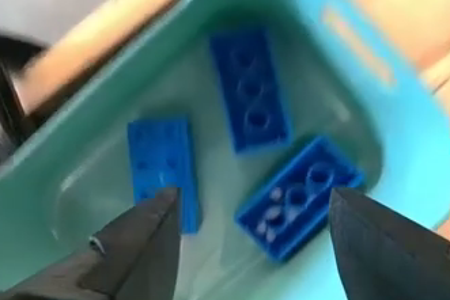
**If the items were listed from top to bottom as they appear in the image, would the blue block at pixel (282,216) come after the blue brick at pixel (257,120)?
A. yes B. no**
A

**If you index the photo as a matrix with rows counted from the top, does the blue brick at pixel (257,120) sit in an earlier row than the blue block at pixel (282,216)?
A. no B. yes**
B

